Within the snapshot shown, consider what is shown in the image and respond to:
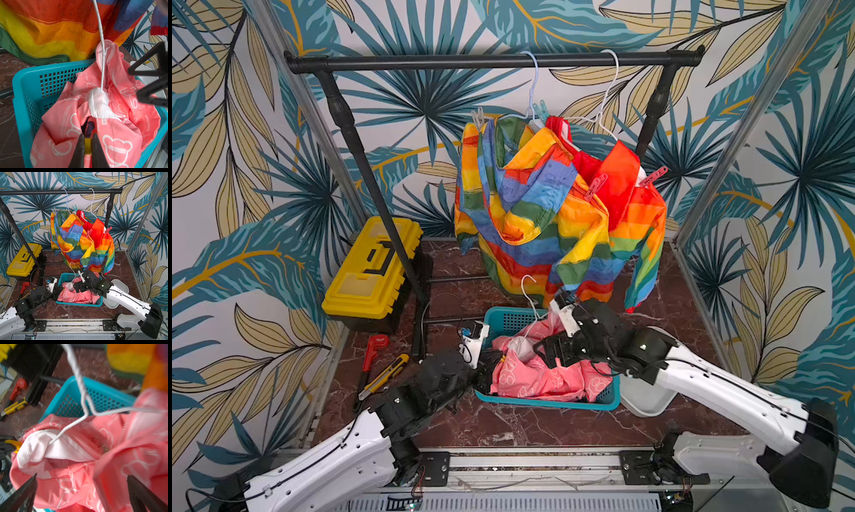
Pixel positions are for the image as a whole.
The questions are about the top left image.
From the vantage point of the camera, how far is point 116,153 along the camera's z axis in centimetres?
10.5

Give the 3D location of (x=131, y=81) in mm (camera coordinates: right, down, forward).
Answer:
(108, -5, 208)

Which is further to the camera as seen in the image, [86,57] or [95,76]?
[86,57]

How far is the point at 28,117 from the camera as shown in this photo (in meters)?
0.16

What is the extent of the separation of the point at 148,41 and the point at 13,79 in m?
0.75

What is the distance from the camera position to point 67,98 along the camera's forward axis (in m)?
0.15

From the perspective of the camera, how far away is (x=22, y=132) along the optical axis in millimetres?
148

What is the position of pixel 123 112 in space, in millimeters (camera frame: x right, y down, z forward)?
(82, 54, 189)

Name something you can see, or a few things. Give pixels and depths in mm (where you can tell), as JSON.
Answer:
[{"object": "yellow clothespin", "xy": [87, 145], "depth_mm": 85}, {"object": "white hanger", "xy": [103, 51]}, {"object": "pink jacket", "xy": [121, 138]}]

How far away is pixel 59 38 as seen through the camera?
270 millimetres

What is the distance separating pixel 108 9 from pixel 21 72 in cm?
22.1

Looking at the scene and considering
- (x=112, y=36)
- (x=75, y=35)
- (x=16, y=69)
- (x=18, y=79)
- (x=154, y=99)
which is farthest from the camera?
(x=16, y=69)

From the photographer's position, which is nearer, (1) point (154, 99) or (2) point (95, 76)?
(1) point (154, 99)

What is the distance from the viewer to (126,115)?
0.611 ft

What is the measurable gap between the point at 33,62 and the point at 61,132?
274 millimetres

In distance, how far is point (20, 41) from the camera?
0.26 metres

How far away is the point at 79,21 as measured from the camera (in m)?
0.26

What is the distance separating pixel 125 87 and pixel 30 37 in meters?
0.26
